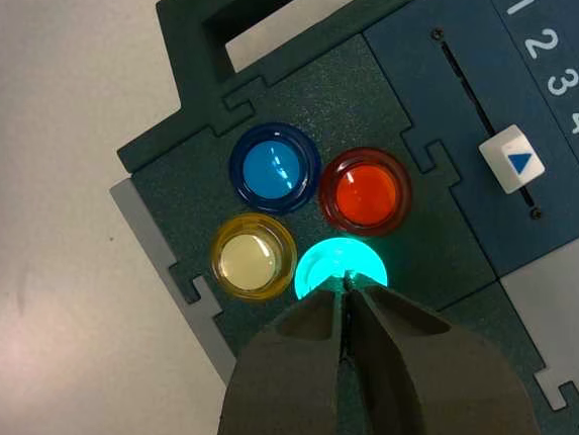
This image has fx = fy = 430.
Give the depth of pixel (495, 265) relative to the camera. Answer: Roughly 148 mm from the viewpoint.
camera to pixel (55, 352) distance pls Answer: The camera is 280 mm from pixel (55, 352).
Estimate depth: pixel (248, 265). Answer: Estimated at 154 mm.
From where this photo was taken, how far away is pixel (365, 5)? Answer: Pixel (365, 5) sits about 144 mm away.
